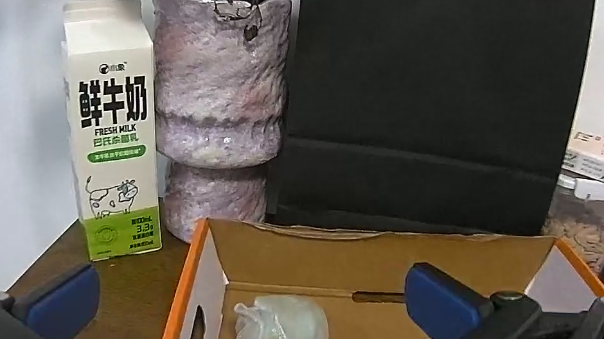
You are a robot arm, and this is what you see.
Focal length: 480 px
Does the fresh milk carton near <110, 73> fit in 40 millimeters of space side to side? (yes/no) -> no
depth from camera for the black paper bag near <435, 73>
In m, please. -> 0.367 meters
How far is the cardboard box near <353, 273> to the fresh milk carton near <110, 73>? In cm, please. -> 26.0 centimeters
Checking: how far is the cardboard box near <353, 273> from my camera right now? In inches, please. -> 15.4 inches
